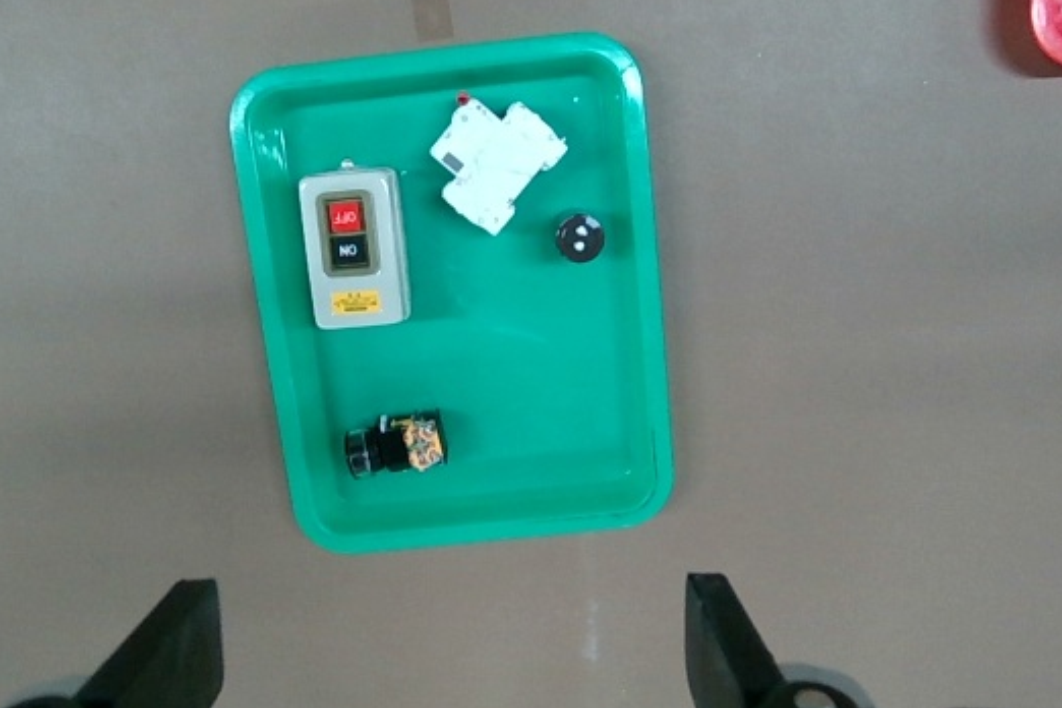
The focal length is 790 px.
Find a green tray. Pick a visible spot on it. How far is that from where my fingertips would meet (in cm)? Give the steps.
Where the fingertips would meet: at (457, 591), depth: about 16.4 cm
Green tray: at (534, 346), depth: about 55.3 cm
Ahead = object depth - fingertip depth = 55.3 - 16.4 = 38.9 cm
Right of the fingertips: about 2.9 cm
Down from the fingertips: about -2.5 cm
Straight-line distance = sqrt(ahead^2 + right^2 + down^2) = sqrt(38.9^2 + 2.9^2 + (-2.5)^2) = 39.1 cm
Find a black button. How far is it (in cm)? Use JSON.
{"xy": [348, 253], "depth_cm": 49.0}
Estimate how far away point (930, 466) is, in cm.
56.6
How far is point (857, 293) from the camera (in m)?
0.54
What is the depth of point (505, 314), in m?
0.55
